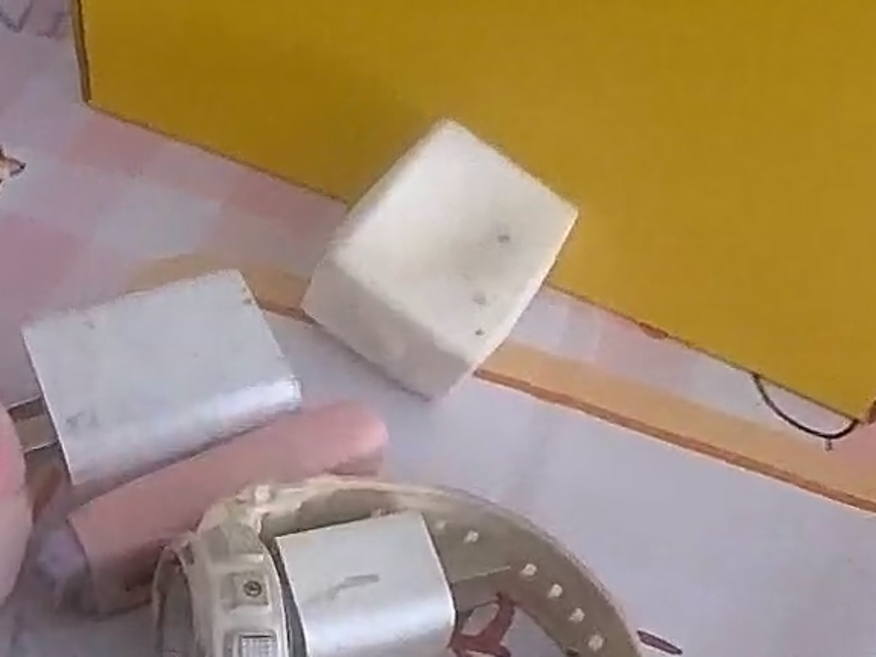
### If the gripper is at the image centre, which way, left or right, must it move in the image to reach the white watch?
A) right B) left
B)

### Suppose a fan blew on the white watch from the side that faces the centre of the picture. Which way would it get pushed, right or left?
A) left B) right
A)

